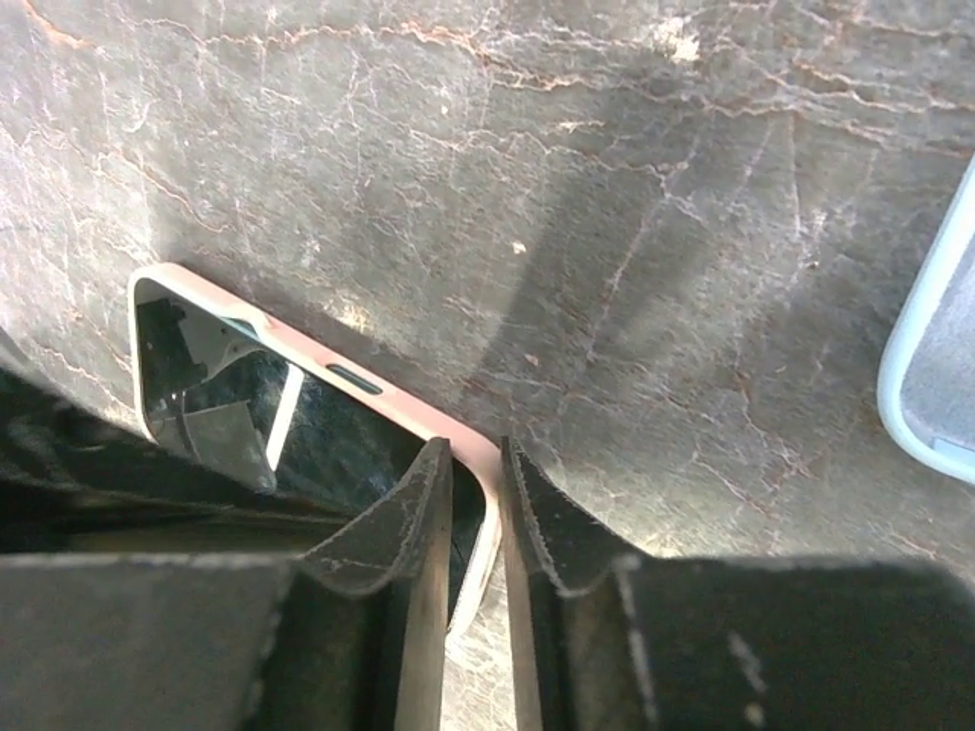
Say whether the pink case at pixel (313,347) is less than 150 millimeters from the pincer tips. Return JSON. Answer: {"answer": true}
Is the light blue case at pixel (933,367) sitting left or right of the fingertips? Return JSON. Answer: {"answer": "right"}
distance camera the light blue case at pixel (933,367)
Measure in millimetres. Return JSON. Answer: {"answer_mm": 96}
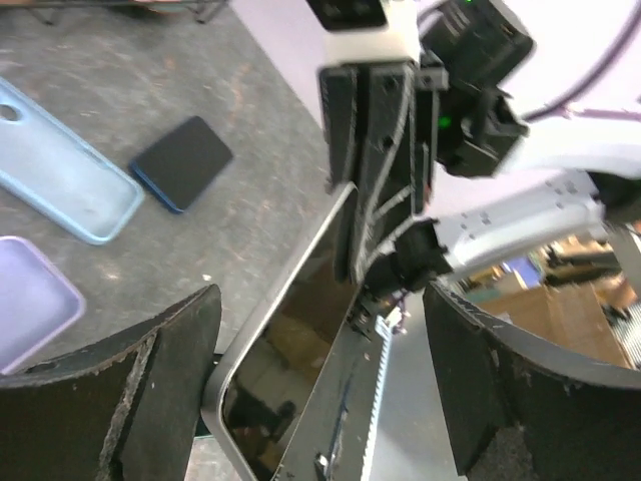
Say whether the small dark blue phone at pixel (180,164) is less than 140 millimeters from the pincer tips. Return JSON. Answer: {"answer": false}
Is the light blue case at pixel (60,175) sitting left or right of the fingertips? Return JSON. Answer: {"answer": "left"}
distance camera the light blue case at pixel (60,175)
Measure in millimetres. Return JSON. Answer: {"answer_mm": 324}
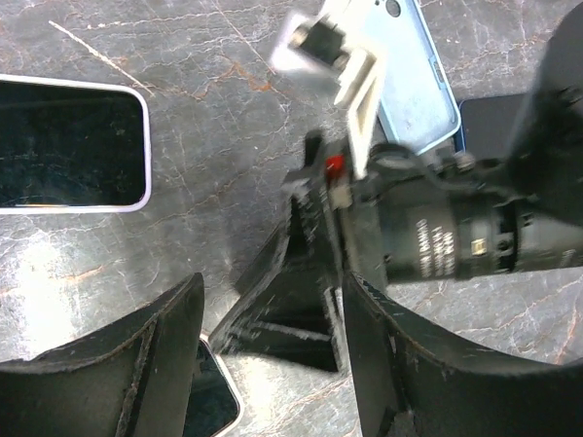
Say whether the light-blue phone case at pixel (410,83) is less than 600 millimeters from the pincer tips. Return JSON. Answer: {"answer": true}
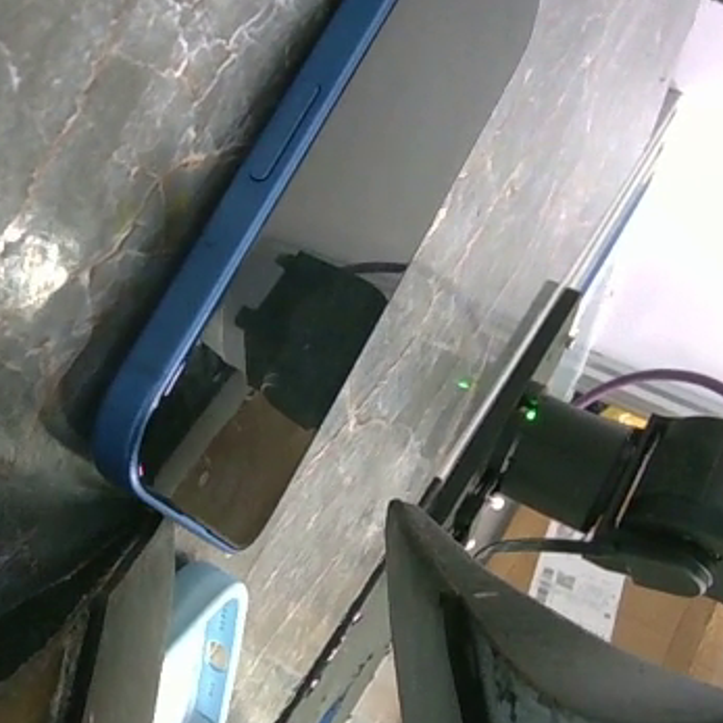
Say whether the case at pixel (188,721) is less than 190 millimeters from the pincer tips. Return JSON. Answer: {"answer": true}
